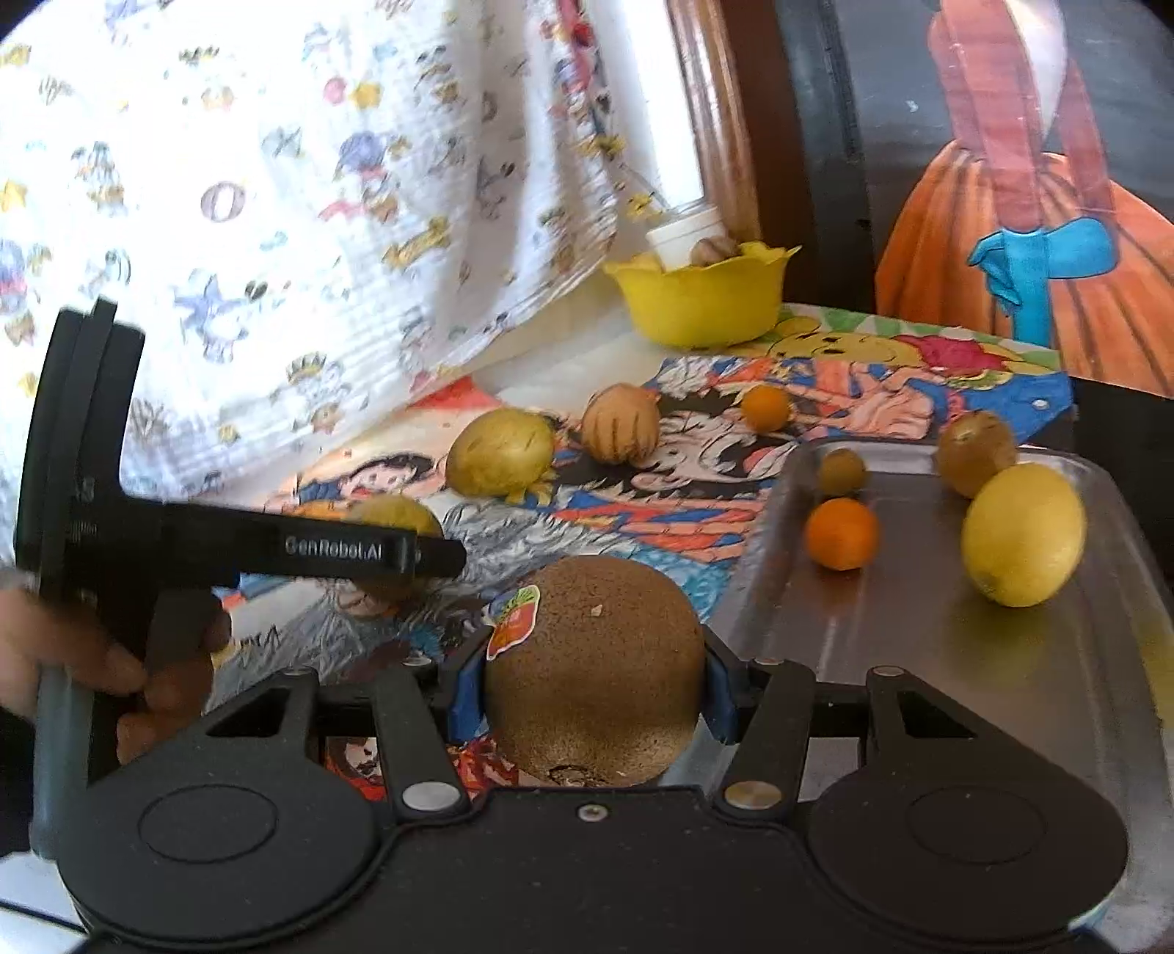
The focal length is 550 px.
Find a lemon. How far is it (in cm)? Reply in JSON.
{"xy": [1023, 533], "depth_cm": 15.7}
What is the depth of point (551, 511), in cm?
31.8
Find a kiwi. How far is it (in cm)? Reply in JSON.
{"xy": [594, 672], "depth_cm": 10.1}
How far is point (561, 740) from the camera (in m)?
0.099
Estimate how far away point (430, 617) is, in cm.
24.2
